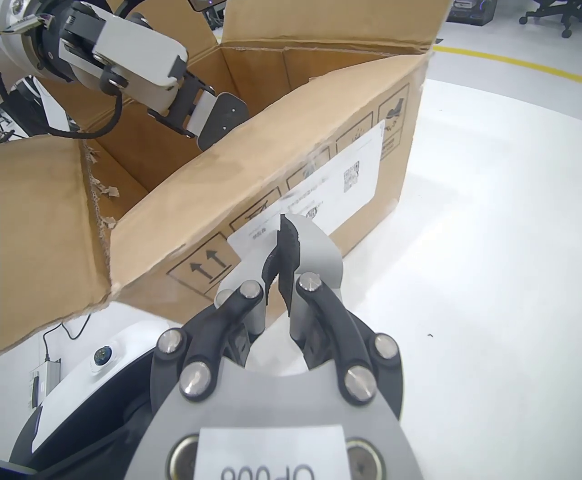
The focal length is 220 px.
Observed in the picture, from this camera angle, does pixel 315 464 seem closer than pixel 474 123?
Yes

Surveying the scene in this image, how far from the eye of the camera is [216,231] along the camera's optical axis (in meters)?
0.11

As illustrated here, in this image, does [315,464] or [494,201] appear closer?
[315,464]

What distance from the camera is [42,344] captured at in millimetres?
1041

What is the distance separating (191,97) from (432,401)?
1.048ft

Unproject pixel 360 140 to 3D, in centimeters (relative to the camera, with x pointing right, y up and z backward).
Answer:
(5.1, 6.1, -13.9)

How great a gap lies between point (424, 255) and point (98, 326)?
54.11 inches

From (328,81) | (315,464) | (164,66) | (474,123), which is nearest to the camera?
(315,464)

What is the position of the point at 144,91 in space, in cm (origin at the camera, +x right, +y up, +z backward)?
(-9.9, 10.4, -15.3)

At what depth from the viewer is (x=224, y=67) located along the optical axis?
0.32 metres

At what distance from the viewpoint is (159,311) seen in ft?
0.40

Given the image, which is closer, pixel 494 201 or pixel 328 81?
pixel 328 81

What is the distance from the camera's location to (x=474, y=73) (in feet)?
4.37

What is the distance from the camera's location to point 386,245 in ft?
0.79

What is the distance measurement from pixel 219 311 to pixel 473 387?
21.2 cm

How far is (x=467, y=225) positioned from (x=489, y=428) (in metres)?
0.18

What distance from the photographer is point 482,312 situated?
0.18 meters

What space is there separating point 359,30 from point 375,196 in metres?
0.13

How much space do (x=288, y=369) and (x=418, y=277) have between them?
0.15 meters

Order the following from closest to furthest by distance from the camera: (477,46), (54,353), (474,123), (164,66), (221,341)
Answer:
1. (221,341)
2. (164,66)
3. (474,123)
4. (54,353)
5. (477,46)

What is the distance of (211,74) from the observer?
31.9cm

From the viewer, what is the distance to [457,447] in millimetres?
140

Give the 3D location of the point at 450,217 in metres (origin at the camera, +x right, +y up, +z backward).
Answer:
(0.191, 0.019, -0.236)
